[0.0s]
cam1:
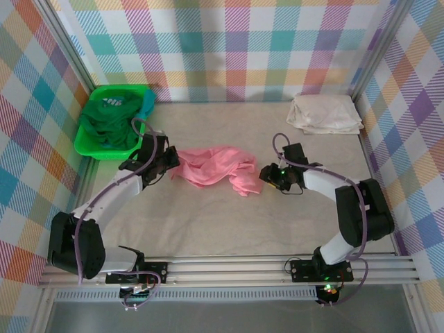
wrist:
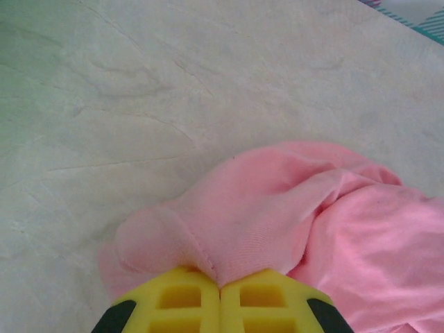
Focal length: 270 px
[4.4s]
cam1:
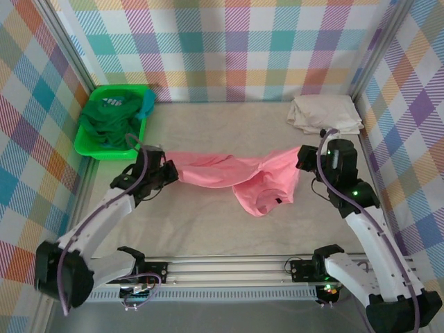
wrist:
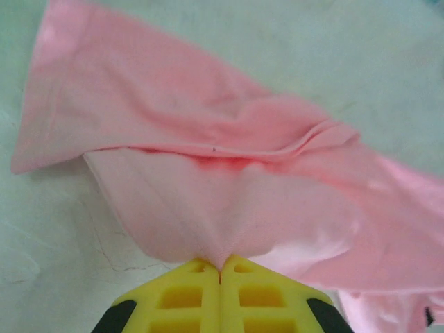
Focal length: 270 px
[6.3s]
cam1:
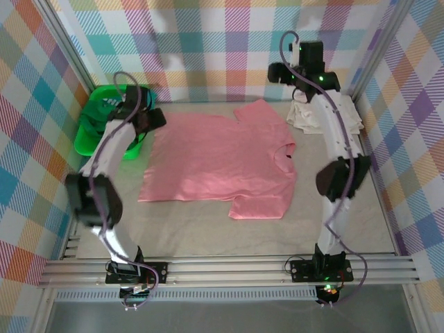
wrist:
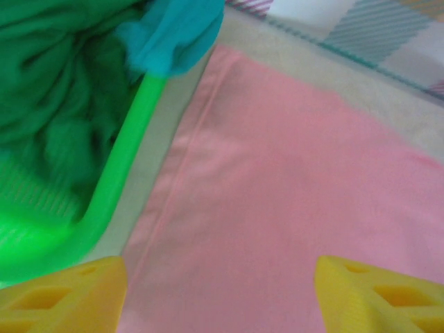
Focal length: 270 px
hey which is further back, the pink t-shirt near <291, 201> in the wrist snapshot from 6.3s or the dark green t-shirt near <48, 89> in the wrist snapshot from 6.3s the pink t-shirt
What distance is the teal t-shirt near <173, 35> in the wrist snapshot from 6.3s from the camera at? 203 millimeters
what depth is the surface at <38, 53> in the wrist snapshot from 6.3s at 209 millimeters
